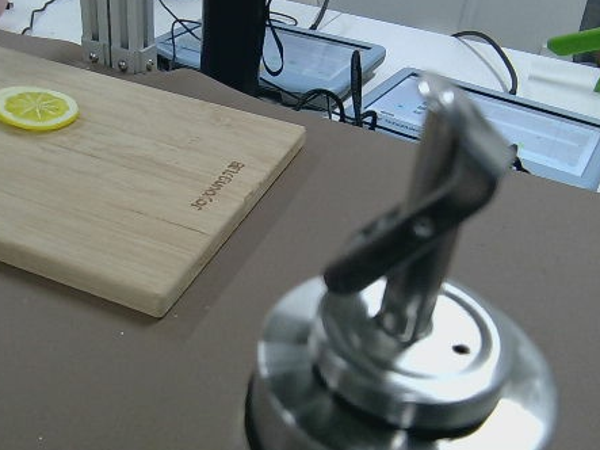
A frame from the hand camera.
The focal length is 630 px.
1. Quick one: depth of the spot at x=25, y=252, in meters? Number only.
0.35
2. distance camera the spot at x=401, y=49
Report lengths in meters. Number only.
1.08
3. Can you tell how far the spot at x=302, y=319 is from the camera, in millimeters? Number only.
199
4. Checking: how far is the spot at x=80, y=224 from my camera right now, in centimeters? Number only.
37
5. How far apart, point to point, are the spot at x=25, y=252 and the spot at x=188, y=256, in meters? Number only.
0.09
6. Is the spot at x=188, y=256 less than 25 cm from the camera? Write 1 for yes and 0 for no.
0
